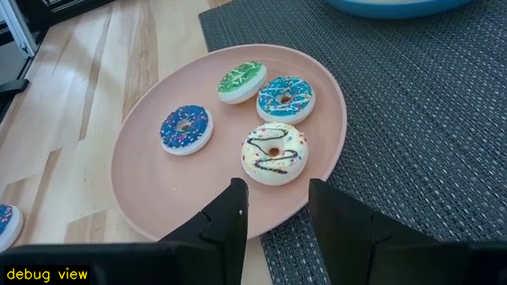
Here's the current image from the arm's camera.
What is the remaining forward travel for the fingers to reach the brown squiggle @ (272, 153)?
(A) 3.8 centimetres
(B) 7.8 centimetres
B
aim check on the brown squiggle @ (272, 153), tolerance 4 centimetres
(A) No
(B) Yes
B
